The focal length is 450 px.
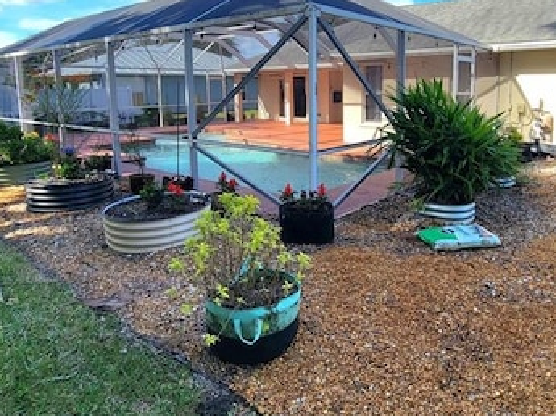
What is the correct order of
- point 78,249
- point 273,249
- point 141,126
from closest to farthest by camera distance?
point 273,249 → point 78,249 → point 141,126

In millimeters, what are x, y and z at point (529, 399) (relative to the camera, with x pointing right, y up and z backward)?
(1284, -955, -2290)

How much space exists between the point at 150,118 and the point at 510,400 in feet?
58.5

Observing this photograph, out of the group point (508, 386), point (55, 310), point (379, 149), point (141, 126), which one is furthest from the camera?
point (141, 126)

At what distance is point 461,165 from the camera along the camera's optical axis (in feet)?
16.4

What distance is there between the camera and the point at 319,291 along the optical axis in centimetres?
365

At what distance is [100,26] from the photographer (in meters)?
8.74

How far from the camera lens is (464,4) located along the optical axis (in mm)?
12847

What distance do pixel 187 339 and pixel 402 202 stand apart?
3.89m

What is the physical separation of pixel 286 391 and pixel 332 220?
245 centimetres

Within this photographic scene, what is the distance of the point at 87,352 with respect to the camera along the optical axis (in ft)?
9.88

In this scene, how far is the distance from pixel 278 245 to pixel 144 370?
3.35 feet

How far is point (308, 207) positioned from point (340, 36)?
8.54m

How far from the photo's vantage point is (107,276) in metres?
4.26

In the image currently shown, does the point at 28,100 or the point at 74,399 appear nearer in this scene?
the point at 74,399

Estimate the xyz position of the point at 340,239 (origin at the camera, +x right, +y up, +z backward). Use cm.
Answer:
(71, -32, -493)

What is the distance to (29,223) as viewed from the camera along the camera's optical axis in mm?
6074

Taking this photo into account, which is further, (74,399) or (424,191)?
(424,191)

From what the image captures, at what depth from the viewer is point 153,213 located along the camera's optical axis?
4901 millimetres

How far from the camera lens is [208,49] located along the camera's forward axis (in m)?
14.5

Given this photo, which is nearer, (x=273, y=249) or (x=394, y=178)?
(x=273, y=249)

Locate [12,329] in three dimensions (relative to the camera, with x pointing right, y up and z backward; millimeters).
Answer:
(-1750, -778, -3315)

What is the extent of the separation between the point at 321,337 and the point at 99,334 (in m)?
1.48
